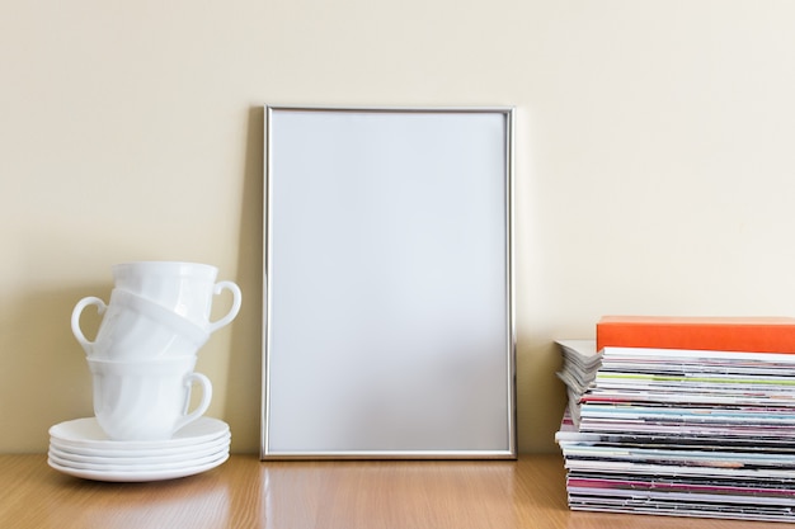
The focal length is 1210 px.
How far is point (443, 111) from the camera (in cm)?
109.9
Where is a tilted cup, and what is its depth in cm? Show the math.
Pixel: (137, 329)
Edge pixels: (71, 320), (207, 339)
Apparent span = √((207 - 71)² + (339 - 320)²) = 137 px
Physical span ≈ 11.2 cm
Distance from the camera = focal length × physical span / apparent span = 1210 × 11.2 / 137 = 98.9 cm
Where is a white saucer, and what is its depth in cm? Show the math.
Pixel: (139, 473)
Edge pixels: (47, 463), (227, 458)
Apparent span = √((227 - 47)² + (463 - 458)²) = 180 px
Physical span ≈ 14.3 cm
Distance from the camera = focal length × physical span / apparent span = 1210 × 14.3 / 180 = 96.1 cm
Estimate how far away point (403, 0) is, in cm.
111.1
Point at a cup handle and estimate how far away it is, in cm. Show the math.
Pixel: (201, 404)
Edge pixels: (175, 430), (203, 376)
Apparent span = √((203 - 175)² + (430 - 376)²) = 61 px
Physical span ≈ 5.1 cm
Distance from the camera = focal length × physical span / apparent span = 1210 × 5.1 / 61 = 101.2 cm
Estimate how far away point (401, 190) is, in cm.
109.5
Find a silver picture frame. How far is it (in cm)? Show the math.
Pixel: (387, 283)
Edge pixels: (387, 108), (387, 458)
Apparent span = 458 - 108 = 350 px
Physical span ≈ 31.4 cm
Distance from the camera = focal length × physical span / apparent span = 1210 × 31.4 / 350 = 108.6 cm
